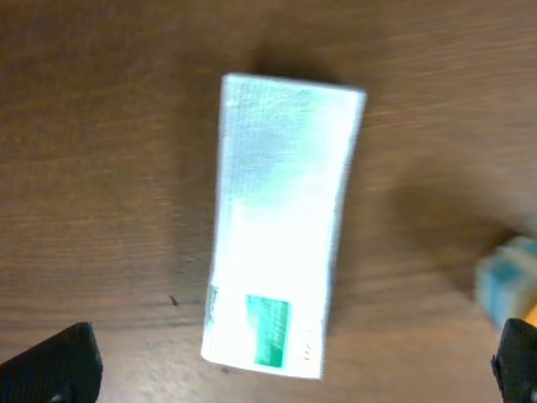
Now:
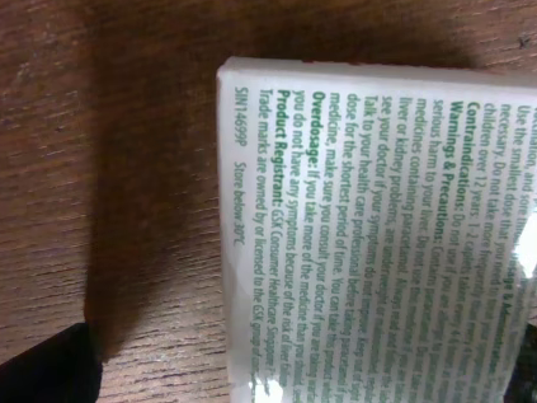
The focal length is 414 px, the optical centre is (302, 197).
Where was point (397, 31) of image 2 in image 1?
[312, 69]
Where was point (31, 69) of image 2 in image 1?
[153, 75]
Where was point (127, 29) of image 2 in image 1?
[197, 61]
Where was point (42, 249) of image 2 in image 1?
[141, 161]
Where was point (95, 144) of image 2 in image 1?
[175, 111]
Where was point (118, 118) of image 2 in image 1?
[187, 100]
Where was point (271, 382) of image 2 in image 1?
[238, 204]
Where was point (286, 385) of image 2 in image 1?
[244, 206]
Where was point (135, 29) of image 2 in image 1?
[200, 61]
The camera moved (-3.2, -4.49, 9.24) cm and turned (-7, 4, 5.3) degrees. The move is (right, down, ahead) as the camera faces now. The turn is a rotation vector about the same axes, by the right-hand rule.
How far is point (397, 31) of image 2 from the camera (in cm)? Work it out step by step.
Match in image 1: (312, 69)
Lens distortion: small
Without the rotation = (312, 69) rotated by (7, -4, -5.3) degrees = (268, 12)
Shift in x = 268 − 397 = -129 px
Pixels from centre = 268 − 302 = -34 px
Depth = (focal length × move right − pixels from centre × move ahead) ÷ shift = (414 × (-3.2) − (-34) × 9.24) ÷ (-129) = (-1324.8 − (-314.16)) ÷ (-129) = -1010.64 ÷ (-129) = 7.8 cm
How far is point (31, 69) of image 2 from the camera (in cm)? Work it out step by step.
Match in image 1: (153, 75)
Lens distortion: small
Without the rotation = (153, 75) rotated by (7, -4, -5.3) degrees = (98, 30)
Shift in x = 98 − 31 = 67 px
Pixels from centre = 98 − 302 = -204 px
Depth = (focal length × move right − pixels from centre × move ahead) ÷ shift = (414 × (-3.2) − (-204) × 9.24) ÷ 67 = (-1324.8 − (-1884.96)) ÷ 67 = 560.16 ÷ 67 = 8.4 cm
